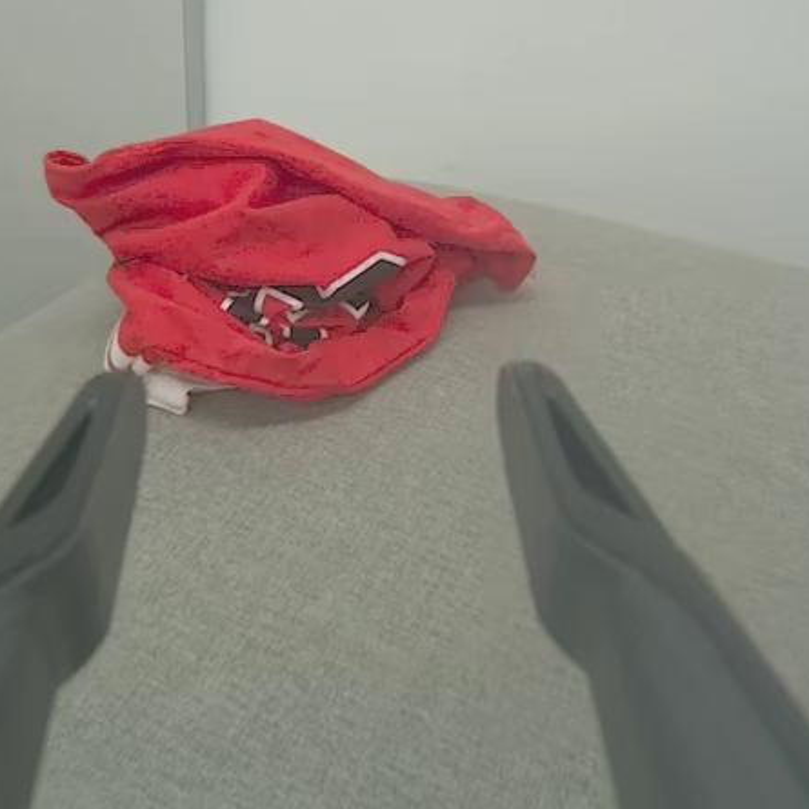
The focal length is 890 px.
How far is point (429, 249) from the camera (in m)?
0.381
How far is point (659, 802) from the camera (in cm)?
6.2
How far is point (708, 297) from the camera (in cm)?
44.2
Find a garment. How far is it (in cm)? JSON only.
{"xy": [279, 259], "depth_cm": 33.9}
